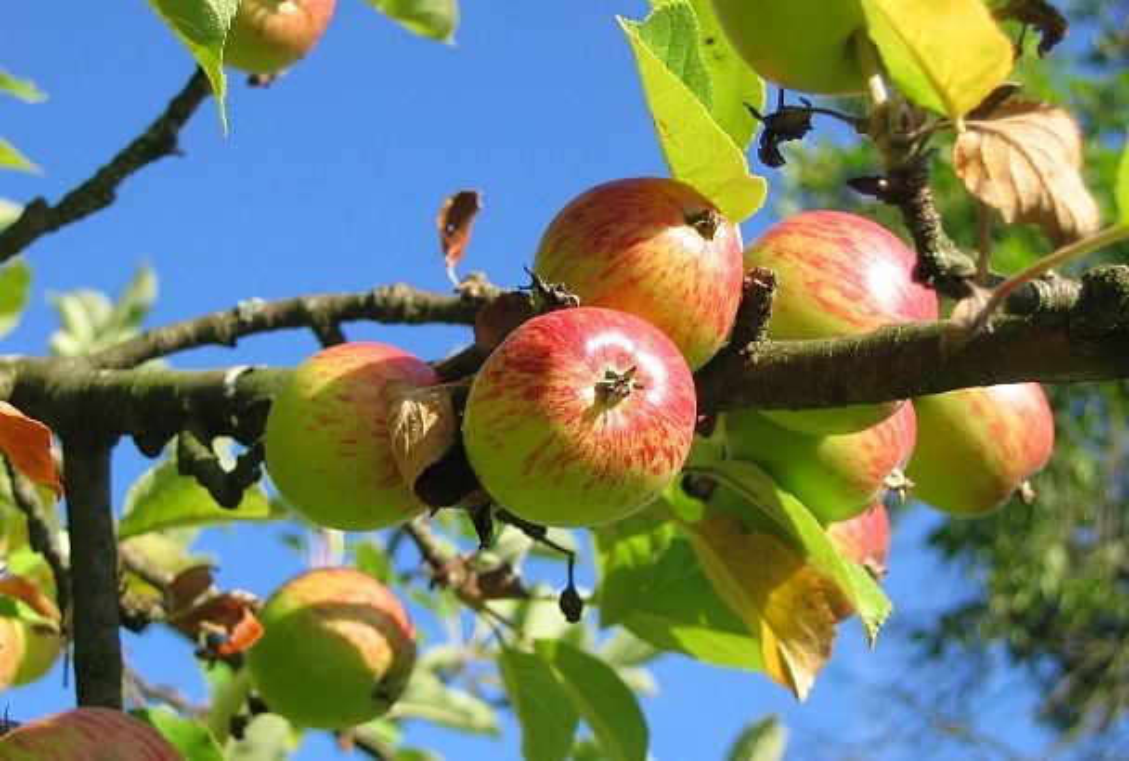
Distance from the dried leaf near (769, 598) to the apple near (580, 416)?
208 mm
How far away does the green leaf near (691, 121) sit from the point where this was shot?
666 mm
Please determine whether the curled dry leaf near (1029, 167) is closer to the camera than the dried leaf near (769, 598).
yes
